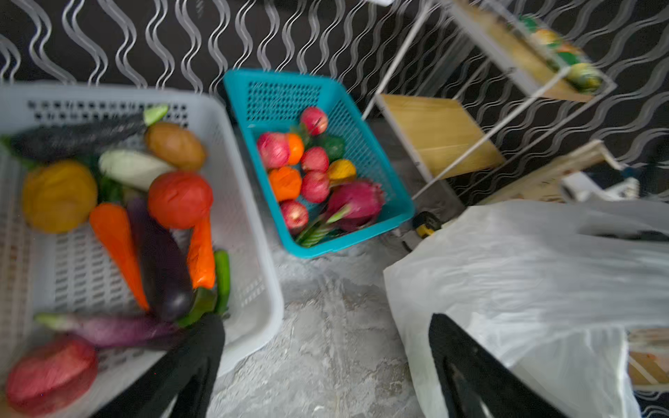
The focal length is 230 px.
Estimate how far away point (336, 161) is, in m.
0.488
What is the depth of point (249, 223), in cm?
29.6
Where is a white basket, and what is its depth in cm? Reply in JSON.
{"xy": [59, 273], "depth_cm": 27.7}
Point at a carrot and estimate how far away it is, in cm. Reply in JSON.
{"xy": [108, 218], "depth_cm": 29.5}
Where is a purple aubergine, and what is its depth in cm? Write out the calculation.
Position in the image: (166, 277)
Edge pixels: (150, 216), (175, 320)
Apparent span = √((175 − 150)² + (320 − 216)²) = 107 px
Actual span ≈ 13.0 cm
Distance from the camera = focal length × actual span / apparent span = 230 × 13.0 / 107 = 27.9 cm
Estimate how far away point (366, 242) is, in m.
0.480
